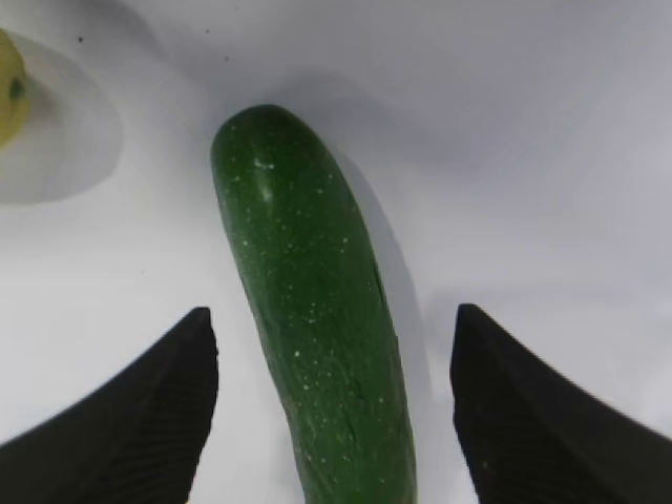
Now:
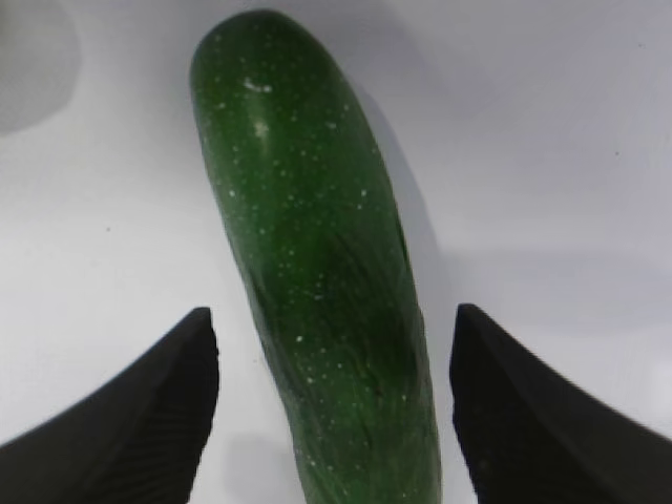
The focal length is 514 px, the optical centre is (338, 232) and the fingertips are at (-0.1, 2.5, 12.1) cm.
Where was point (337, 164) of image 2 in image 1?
[324, 219]
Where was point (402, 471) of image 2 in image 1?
[381, 460]
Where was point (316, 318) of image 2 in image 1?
[310, 337]
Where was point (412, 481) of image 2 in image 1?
[389, 469]
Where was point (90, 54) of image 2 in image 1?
[132, 136]
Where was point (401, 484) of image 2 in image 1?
[380, 471]
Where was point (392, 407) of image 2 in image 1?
[371, 408]
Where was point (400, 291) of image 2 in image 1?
[376, 316]
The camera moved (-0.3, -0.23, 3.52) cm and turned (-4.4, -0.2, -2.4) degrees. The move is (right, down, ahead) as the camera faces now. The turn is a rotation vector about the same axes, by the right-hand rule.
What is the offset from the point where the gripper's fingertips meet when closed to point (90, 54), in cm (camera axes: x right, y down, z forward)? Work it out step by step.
Match in image 1: (132, 136)
Lens distortion: small
Without the rotation = (132, 136) rotated by (4.4, 0.2, 2.4) degrees = (135, 86)
Parallax in x = 135 - 90 = 45 px
Pixels from centre = 135 - 338 = -203 px
Depth = (focal length * move right - pixels from centre * move ahead) / parallax = (514 * (-0.3) - (-203) * 3.52) / 45 = (-154.2 - (-714.56)) / 45 = 560.36 / 45 = 12.5 cm
Right of the camera = (x - centre x) * depth / focal length = (90 - 338) * 12.5 / 514 = -6.0 cm
Down from the camera = (y - centre y) * depth / focal length = (54 - 232) * 12.5 / 514 = -4.3 cm
From the fingertips = (right, down, depth) - fingertips = (-6.0, -4.3, 12.5) - (-0.1, 2.5, 12.1) = (-5.9, -6.8, 0.4) cm
Between the fingers? no
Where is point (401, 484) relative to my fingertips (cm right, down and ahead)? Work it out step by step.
Match in image 1: (380, 471)
Lens distortion: small
Without the rotation = (380, 471) rotated by (4.4, 0.2, 2.4) degrees = (372, 426)
Parallax in y = 426 - 484 = -58 px
Pixels from centre = 426 - 232 = 194 px
Depth = (focal length * move down - pixels from centre * move ahead) / parallax = (514 * (-0.23) - 194 * 3.52) / (-58) = (-118.22 - 682.88) / (-58) = -801.1 / (-58) = 13.8 cm
Right of the camera = (x - centre x) * depth / focal length = (401 - 338) * 13.8 / 514 = 1.7 cm
Down from the camera = (y - centre y) * depth / focal length = (484 - 232) * 13.8 / 514 = 6.8 cm
From the fingertips = (right, down, depth) - fingertips = (1.7, 6.8, 13.8) - (-0.1, 2.5, 12.1) = (1.8, 4.3, 1.7) cm
Between the fingers? no
